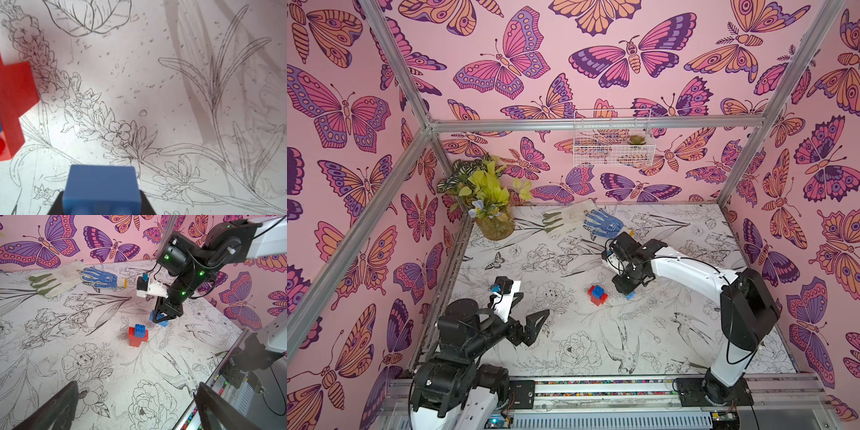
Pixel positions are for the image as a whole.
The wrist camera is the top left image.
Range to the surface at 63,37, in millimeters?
129mm.
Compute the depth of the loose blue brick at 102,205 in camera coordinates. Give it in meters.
0.073m.
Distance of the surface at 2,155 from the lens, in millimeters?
87mm.
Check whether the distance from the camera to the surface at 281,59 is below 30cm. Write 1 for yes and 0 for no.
1
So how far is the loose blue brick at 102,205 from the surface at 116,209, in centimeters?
0.6cm.
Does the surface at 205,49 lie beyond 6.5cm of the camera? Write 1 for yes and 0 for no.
1
